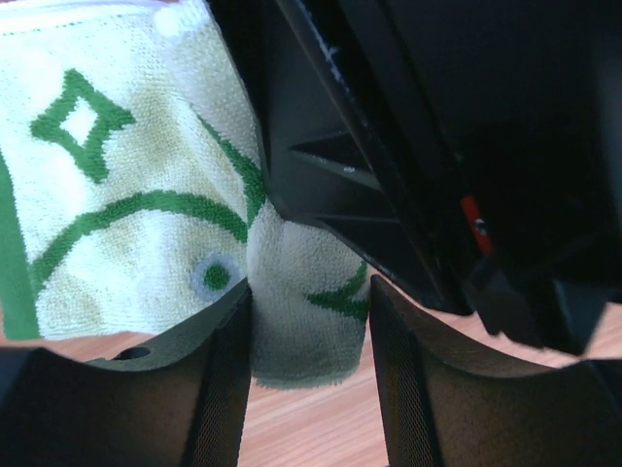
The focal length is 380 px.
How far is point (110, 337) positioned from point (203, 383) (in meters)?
0.128

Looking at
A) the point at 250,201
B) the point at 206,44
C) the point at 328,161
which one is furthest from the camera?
the point at 250,201

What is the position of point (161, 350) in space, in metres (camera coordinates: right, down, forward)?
(-0.032, 0.023, 0.077)

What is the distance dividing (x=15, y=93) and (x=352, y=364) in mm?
152

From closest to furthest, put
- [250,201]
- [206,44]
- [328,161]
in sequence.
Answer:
[328,161] < [206,44] < [250,201]

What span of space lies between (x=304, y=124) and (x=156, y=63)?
0.080 metres

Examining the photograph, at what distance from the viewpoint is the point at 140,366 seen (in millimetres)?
64

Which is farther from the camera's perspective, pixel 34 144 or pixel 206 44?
pixel 34 144

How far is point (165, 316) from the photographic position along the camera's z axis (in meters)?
0.156

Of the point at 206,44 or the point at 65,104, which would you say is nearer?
the point at 206,44

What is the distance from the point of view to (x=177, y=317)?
15.6 cm

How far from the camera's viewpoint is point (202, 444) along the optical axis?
75 mm

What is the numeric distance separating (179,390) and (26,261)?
127 mm

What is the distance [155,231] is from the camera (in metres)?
0.148

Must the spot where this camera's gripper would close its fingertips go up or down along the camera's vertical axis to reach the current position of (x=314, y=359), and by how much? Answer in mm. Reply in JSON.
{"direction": "down", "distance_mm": 21}

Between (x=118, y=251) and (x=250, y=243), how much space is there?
62mm

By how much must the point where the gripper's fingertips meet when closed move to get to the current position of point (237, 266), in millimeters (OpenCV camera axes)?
(-31, -8, 6)

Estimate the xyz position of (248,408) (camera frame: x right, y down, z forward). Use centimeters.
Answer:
(-3.4, 8.4, 18.5)

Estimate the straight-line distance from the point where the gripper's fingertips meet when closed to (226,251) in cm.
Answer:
3.8

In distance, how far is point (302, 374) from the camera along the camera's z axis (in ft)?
0.417

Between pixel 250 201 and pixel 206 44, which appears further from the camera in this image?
pixel 250 201

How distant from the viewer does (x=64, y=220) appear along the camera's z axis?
0.146m

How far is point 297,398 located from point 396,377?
9.7 cm

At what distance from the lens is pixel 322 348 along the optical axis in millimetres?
127

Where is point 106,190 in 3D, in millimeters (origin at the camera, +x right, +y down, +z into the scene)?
(-80, -17, 142)

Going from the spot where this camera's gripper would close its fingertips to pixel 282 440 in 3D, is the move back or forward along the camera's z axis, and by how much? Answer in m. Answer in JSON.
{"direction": "forward", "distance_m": 0.041}

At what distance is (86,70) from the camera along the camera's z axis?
130mm
